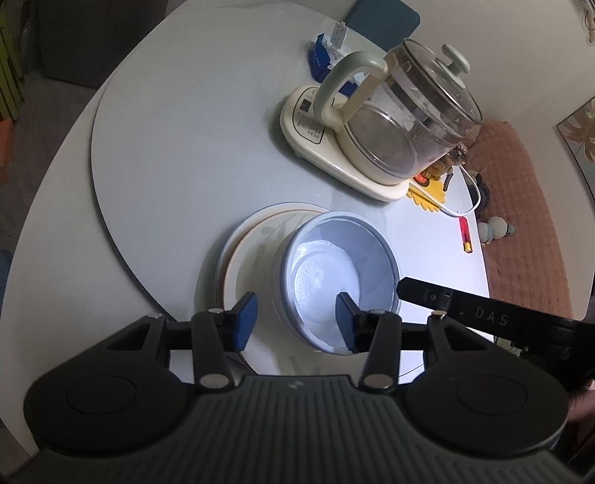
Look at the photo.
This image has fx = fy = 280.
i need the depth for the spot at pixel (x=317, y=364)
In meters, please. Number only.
0.255
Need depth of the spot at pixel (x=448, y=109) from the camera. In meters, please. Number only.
0.263
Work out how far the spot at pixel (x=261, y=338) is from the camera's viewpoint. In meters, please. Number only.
0.236
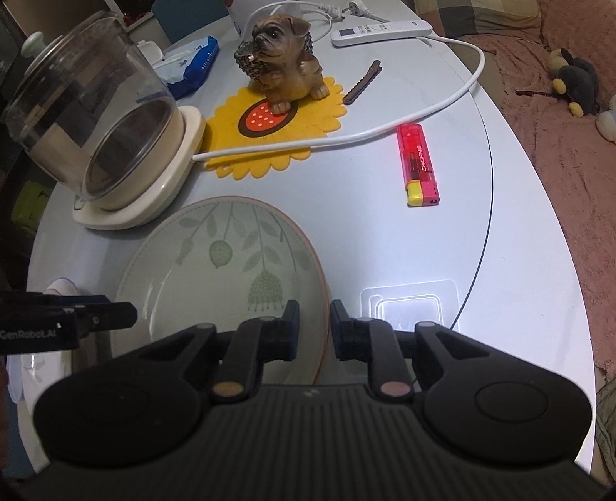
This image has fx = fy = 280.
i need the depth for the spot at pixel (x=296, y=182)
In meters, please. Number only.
0.244
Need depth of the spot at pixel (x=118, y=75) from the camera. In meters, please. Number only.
0.170
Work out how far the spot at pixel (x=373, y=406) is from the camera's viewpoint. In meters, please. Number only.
0.050
